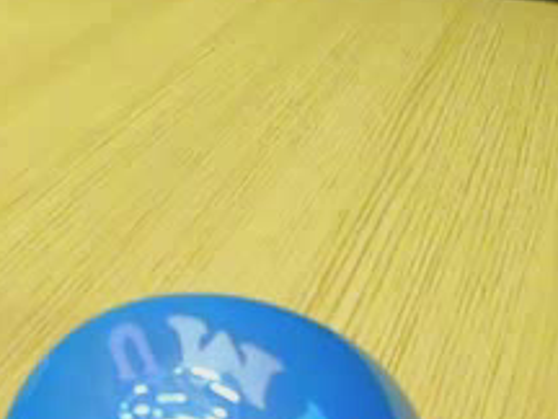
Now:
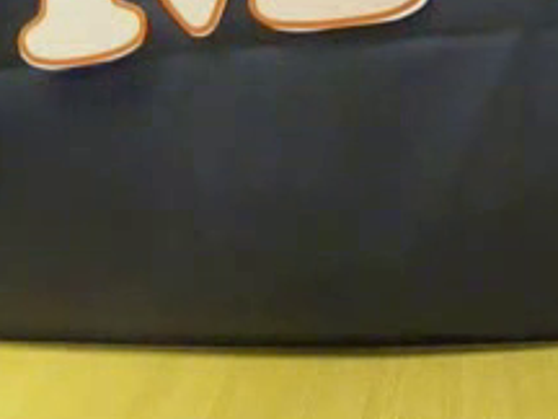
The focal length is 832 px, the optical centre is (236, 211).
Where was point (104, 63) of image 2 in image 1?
out of view
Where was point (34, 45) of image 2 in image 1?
out of view
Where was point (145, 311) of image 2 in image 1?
out of view
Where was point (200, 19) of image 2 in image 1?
out of view
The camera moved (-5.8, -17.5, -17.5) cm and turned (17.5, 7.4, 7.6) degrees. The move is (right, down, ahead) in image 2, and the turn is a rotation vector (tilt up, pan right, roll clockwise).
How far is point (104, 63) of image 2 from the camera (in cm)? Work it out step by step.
Same point in image 1: out of view, so can't triangulate
Depth by eye ≈ 77.1 cm
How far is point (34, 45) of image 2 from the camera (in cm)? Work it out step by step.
Same point in image 1: out of view, so can't triangulate
Depth by eye ≈ 77.8 cm
